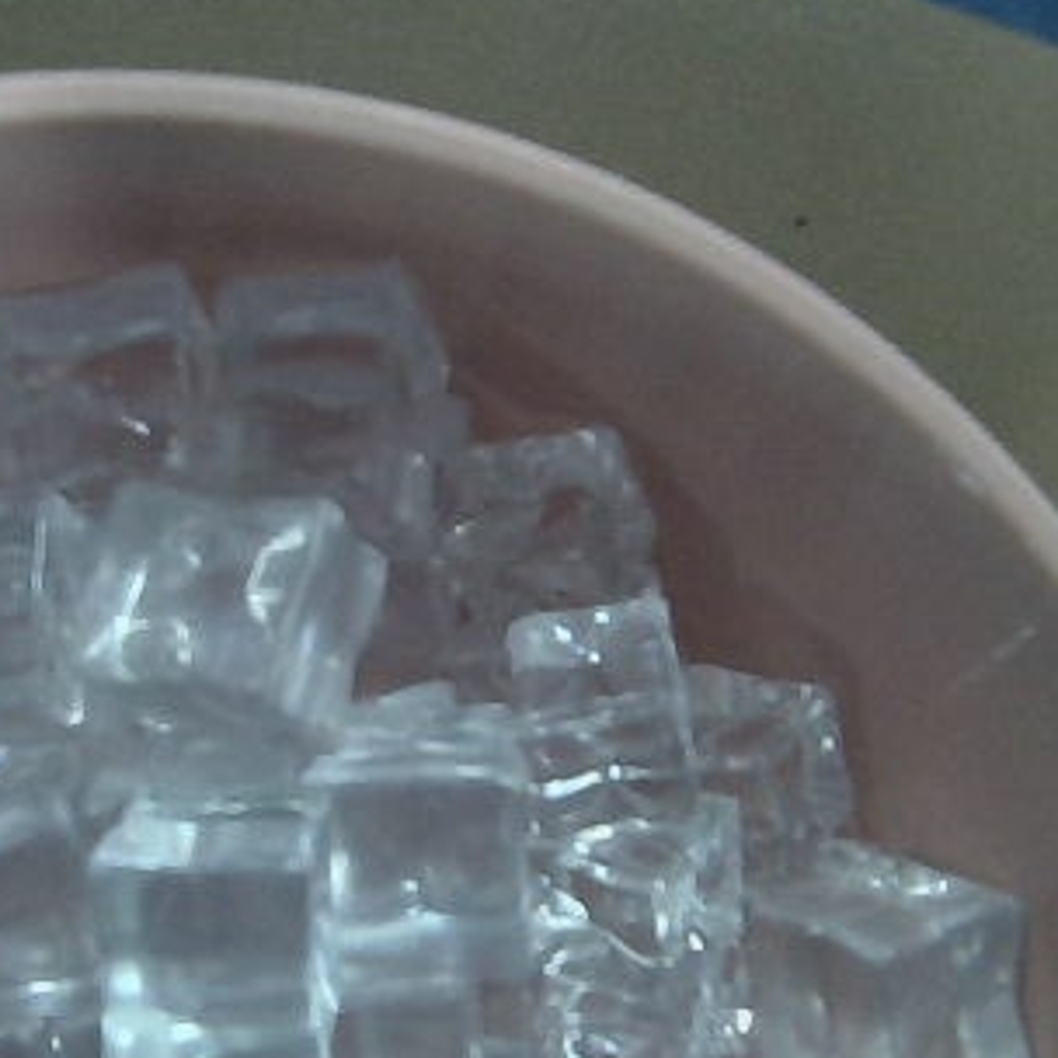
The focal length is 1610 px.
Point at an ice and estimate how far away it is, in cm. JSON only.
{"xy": [217, 1011], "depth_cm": 15.8}
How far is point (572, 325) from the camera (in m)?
0.150
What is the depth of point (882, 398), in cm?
12.9
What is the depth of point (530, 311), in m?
0.152
